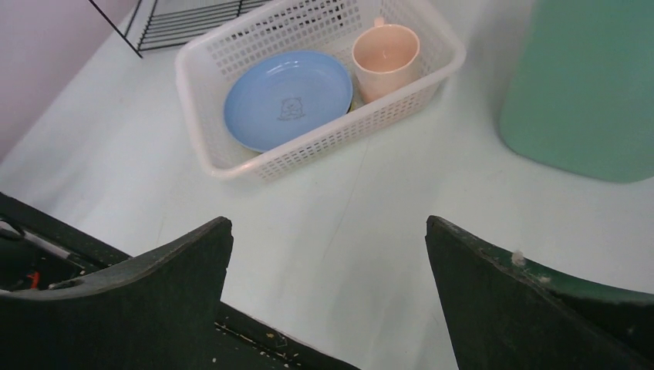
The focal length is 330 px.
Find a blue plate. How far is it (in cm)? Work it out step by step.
Pixel: (287, 95)
Endpoints: (225, 125), (345, 68)
Apparent span = sqrt((345 - 225)**2 + (125 - 68)**2) = 133 px
Physical span ~ 19.8 cm
Depth = focal length * physical span / apparent span = 330 * 19.8 / 133 = 49.1 cm
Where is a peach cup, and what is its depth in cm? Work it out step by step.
Pixel: (385, 50)
Endpoints: (356, 70), (419, 38)
Apparent span = sqrt((419 - 356)**2 + (70 - 38)**2) = 71 px
Physical span ~ 9.2 cm
Depth = focal length * physical span / apparent span = 330 * 9.2 / 71 = 42.8 cm
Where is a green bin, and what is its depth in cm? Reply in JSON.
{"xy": [586, 84], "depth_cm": 28.3}
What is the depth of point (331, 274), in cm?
41.2
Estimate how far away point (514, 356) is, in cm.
7.9
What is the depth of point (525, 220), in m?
0.393
